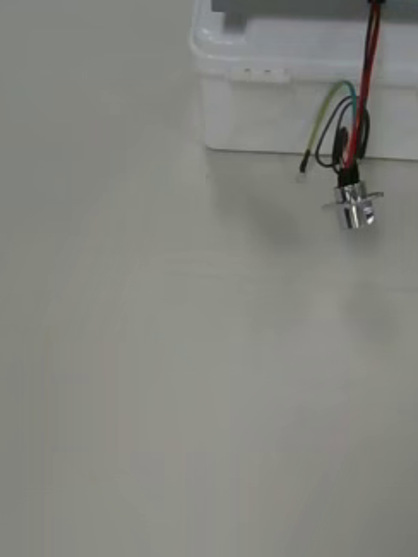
Guess how far the spot at pixel (100, 545) is from the lens. Use millimeters.
=> About 398 mm
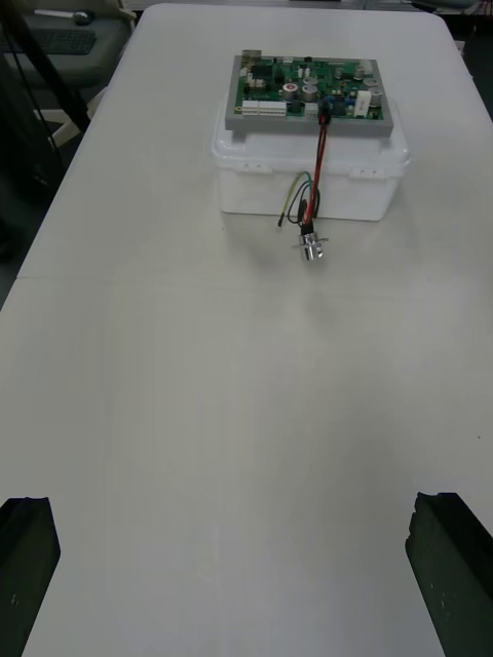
Guess how far the spot at pixel (256, 376) is from the lens. Use millimeters.
=> About 455 mm
